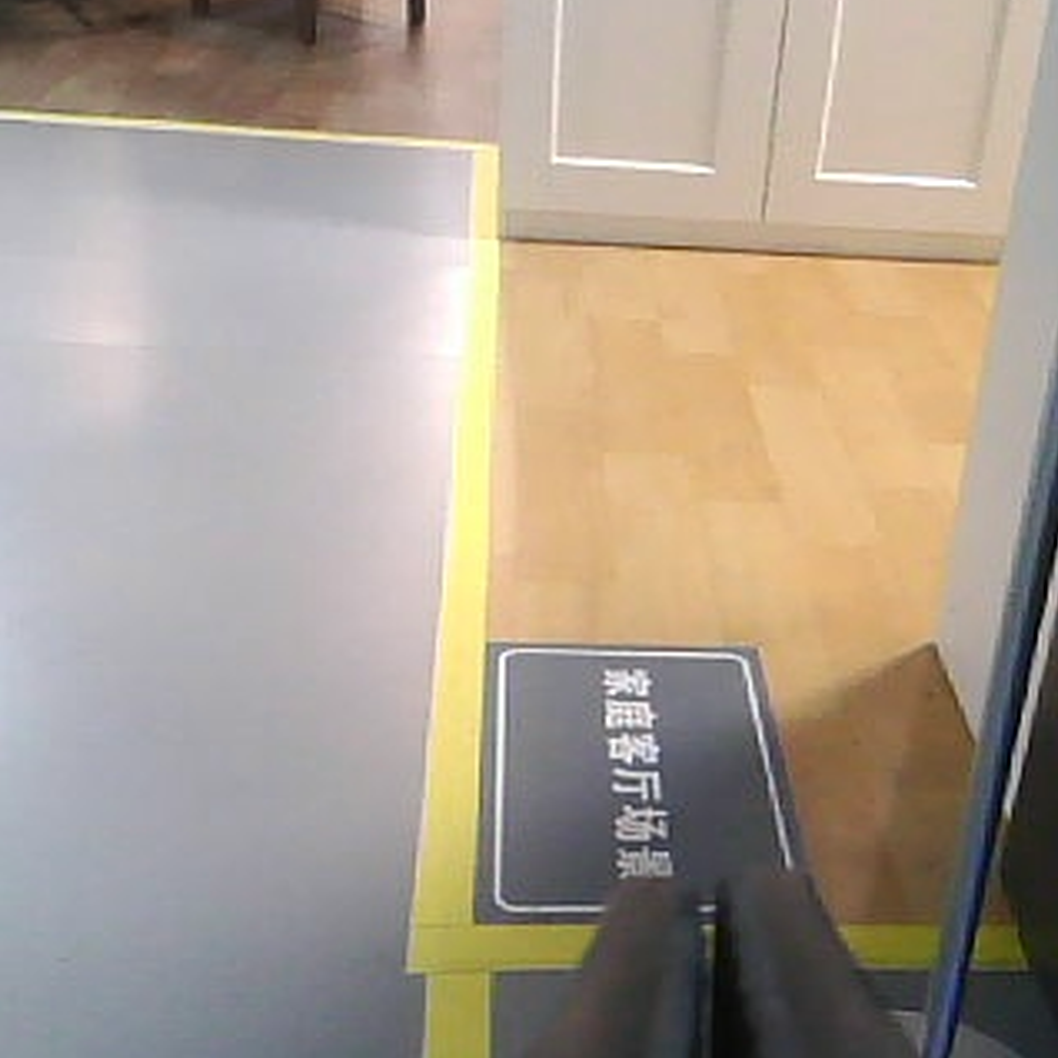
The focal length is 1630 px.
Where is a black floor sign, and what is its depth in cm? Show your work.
Pixel: (633, 763)
Edges: (484, 783), (786, 783)
Size in the image = 786 - 484 = 302 px
Actual size ≈ 30.6 cm
Distance = focal length · actual size / size in the image = 1630 · 30.6 / 302 = 165.2 cm
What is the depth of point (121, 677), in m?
1.769
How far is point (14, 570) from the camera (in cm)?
194.2
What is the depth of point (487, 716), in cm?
173.7
